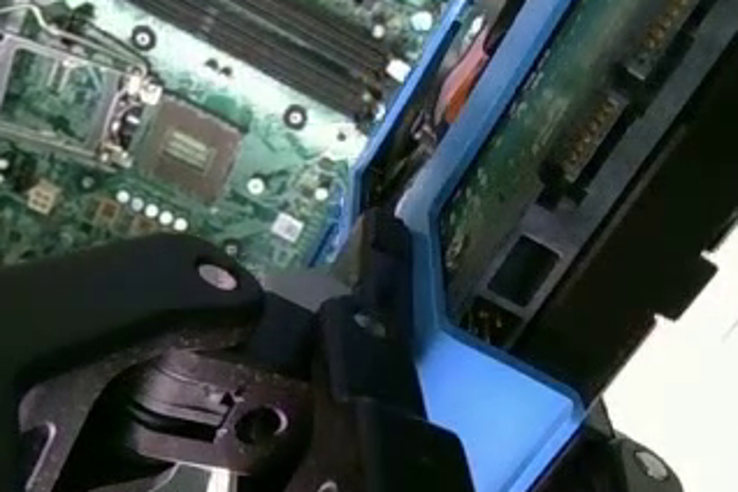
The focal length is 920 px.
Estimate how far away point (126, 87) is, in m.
0.414
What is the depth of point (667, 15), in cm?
11.3
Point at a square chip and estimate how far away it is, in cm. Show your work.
Pixel: (189, 149)
Edge pixels: (146, 131), (231, 169)
Size in the image = √((231 − 146)² + (169 − 131)²) = 93 px
True size ≈ 4.2 cm
Depth = focal length × true size / size in the image = 920 × 4.2 / 93 = 41.5 cm
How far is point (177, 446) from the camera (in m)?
0.108
